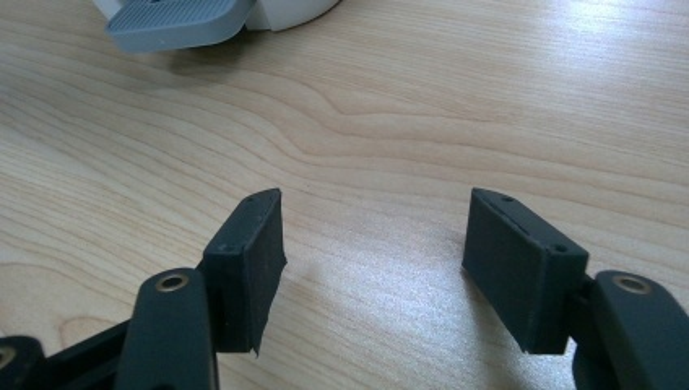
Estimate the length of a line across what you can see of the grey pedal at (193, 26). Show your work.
Real size ≈ 6.7 cm
Endpoints: (106, 26), (241, 26)
Size in pixels = 241 - 106 = 135 px
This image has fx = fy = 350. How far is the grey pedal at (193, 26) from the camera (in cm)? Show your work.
Depth = focal length * real size / size in pixels = 350 * 6.7 / 135 = 17.4 cm
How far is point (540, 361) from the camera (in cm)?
9.2
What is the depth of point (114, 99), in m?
0.19
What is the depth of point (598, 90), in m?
0.14
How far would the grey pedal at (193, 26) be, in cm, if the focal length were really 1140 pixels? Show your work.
Depth = focal length * real size / size in pixels = 1140 * 6.7 / 135 = 56.6 cm
